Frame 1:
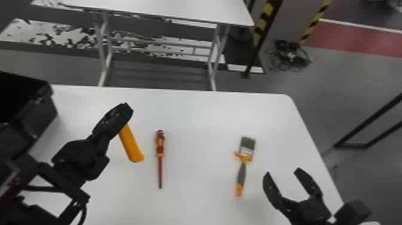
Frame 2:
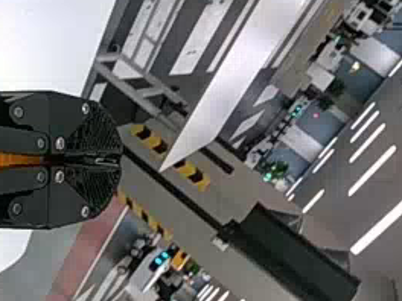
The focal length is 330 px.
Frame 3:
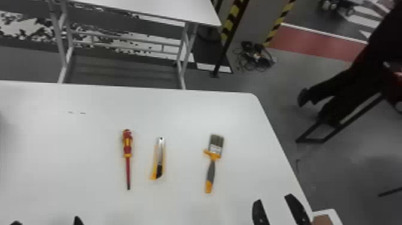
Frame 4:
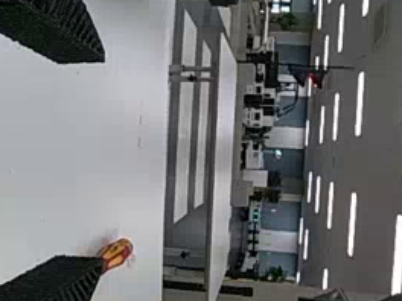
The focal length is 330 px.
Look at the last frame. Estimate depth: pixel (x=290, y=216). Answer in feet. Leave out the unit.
39.6

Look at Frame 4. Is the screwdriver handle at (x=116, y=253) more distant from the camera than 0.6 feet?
yep

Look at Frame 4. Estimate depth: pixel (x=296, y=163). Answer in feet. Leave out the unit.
38.7

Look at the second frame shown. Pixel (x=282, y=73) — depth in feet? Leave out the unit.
21.7

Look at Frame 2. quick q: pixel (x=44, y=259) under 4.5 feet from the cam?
nope

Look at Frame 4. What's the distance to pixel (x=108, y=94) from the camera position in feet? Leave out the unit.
1.5

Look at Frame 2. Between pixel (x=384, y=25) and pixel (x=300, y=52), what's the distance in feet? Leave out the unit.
12.9

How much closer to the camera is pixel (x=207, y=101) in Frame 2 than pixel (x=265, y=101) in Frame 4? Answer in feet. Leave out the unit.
28.4

